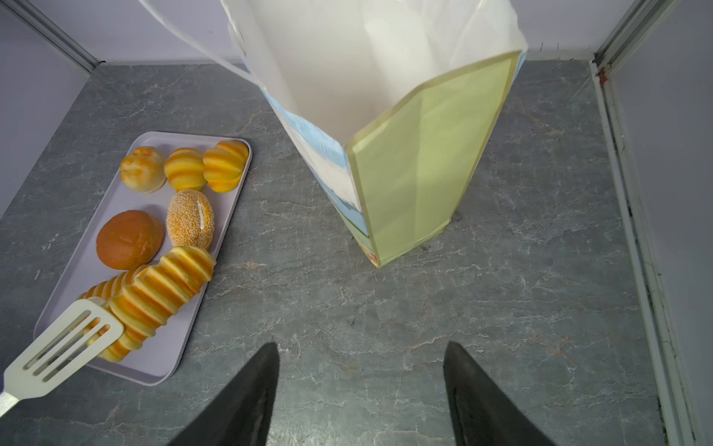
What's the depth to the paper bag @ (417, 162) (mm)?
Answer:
173 mm.
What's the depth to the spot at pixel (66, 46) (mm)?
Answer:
618 mm.
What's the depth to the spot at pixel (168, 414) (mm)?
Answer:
341 mm.
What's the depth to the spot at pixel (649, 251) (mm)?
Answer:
352 mm.
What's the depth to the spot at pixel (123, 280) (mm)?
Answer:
368 mm.
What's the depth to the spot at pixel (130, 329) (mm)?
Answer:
296 mm.
